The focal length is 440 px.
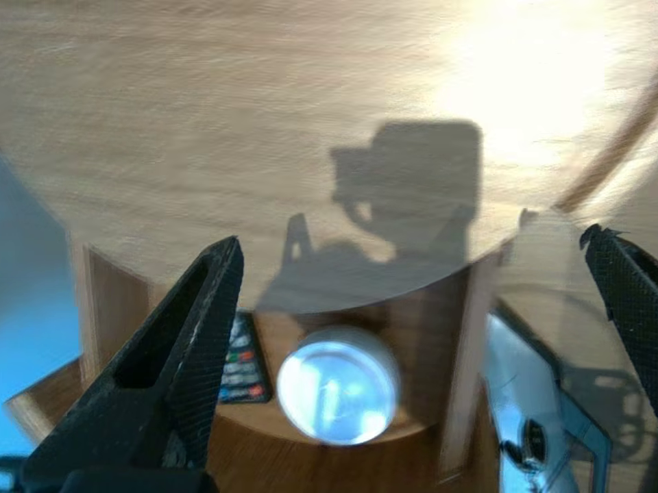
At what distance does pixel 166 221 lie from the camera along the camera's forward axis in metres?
0.239

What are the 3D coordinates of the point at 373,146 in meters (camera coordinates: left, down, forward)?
(-0.021, -0.046, 0.206)

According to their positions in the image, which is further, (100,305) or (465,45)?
(100,305)

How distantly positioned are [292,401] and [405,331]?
0.289 feet

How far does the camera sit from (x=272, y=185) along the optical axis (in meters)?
0.221

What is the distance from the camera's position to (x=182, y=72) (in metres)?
0.216

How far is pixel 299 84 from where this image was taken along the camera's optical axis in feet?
0.672

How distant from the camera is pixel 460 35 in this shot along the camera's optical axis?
0.185m

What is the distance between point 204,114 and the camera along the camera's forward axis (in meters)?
0.219

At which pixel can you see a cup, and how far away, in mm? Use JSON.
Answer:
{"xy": [335, 387], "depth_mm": 276}

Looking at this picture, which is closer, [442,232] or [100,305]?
[442,232]

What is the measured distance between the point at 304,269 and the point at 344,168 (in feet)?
0.182

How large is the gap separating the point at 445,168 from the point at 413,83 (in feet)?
0.133

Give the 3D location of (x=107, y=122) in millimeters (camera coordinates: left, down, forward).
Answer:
(115, -65, 234)

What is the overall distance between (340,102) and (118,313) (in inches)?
8.91

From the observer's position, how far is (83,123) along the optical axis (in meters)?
0.238

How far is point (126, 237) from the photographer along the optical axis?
0.248 metres
